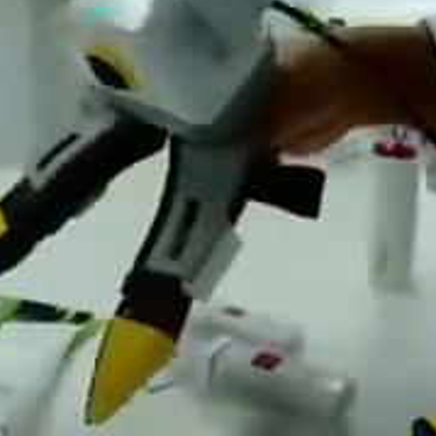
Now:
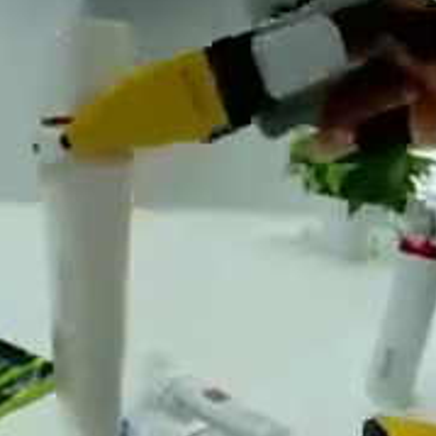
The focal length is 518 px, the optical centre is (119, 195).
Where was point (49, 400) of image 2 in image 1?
[91, 344]
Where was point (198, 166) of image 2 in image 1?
hidden
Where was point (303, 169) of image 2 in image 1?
hidden
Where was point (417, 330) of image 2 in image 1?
[404, 223]
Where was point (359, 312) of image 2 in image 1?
[350, 214]
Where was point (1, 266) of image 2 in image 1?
hidden
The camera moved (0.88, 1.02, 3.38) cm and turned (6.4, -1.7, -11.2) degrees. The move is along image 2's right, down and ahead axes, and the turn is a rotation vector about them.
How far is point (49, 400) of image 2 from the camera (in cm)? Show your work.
In image 1: (91, 344)
Lens distortion: too large to triangulate
Depth: about 31.5 cm
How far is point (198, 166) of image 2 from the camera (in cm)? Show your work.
In image 1: hidden, so can't triangulate
Depth: about 322.8 cm
